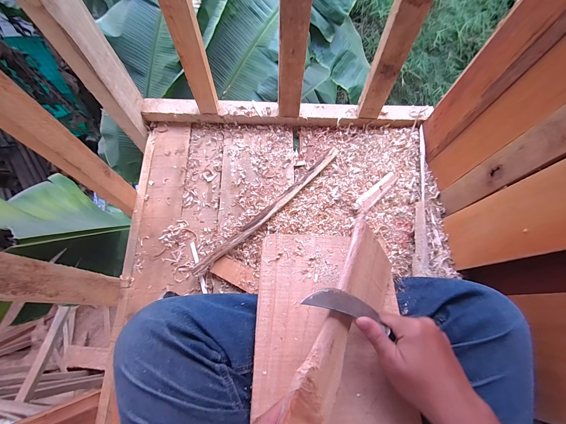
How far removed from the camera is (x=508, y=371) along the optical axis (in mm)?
309

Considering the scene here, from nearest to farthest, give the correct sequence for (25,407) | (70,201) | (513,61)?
(513,61)
(70,201)
(25,407)

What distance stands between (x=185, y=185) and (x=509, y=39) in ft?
2.18

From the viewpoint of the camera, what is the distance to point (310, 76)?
1922 mm

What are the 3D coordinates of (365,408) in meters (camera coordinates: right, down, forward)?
(0.098, 0.233, 0.302)

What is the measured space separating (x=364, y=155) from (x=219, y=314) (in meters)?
0.50

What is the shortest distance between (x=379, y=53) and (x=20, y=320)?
1.13 metres

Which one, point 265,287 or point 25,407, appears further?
point 25,407

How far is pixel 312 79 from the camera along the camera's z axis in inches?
76.34

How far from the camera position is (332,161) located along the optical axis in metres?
0.64

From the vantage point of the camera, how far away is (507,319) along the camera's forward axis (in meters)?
0.33

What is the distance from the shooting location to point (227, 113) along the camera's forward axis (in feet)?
2.08

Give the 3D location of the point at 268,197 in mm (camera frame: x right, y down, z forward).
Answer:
(-35, -35, 604)

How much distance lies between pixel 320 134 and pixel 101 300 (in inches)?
23.63

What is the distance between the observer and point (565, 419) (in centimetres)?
32.9

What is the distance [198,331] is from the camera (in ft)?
1.03

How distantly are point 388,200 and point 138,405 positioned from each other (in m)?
0.57

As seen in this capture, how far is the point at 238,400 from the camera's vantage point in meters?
0.31

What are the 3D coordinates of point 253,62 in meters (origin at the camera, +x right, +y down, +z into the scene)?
(-0.141, -0.720, 1.226)

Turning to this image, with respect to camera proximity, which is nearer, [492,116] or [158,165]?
[492,116]

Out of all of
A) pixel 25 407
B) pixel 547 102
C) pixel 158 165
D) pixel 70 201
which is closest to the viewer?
pixel 547 102

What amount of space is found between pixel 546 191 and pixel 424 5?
347 mm
